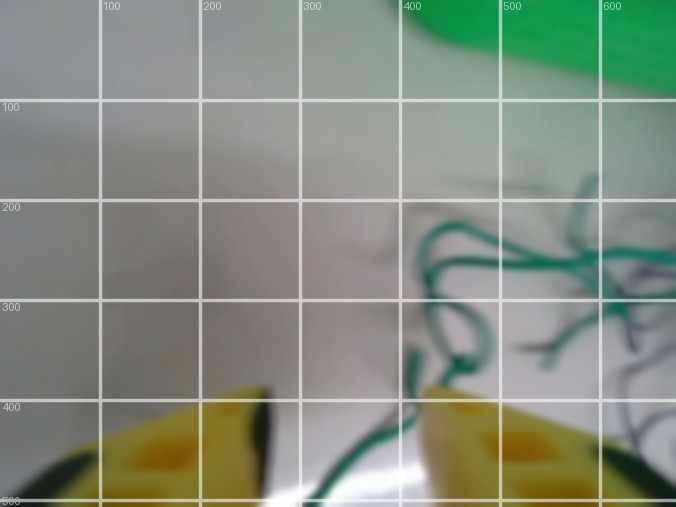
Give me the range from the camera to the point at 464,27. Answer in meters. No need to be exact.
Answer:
0.14 m
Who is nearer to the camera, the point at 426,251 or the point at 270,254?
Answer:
the point at 270,254
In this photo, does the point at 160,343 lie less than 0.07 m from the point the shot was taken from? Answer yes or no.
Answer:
no
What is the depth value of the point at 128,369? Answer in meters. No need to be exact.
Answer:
0.12 m
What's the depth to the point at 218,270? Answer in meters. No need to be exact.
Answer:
0.13 m
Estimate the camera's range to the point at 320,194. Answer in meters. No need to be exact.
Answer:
0.14 m
